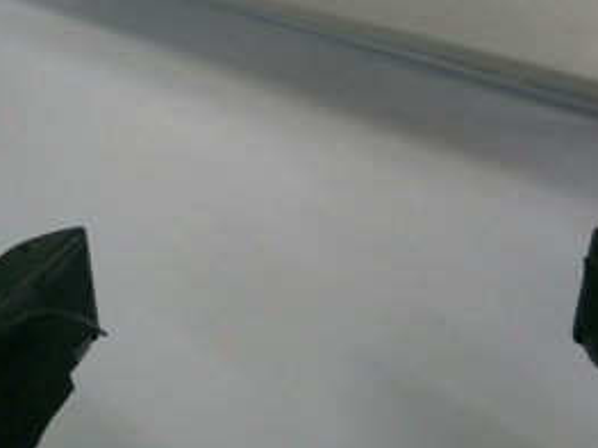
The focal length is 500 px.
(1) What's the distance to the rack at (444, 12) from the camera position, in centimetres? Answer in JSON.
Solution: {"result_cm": 22.4}
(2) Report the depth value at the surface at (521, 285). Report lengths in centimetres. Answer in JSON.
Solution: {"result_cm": 16.7}
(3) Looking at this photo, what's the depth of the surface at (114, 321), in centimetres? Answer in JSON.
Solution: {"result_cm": 18.7}
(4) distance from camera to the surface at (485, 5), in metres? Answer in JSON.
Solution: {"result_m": 0.222}
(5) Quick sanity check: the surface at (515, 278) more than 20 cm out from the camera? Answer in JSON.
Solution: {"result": false}
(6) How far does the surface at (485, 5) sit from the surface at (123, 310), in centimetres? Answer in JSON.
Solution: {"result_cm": 20.3}
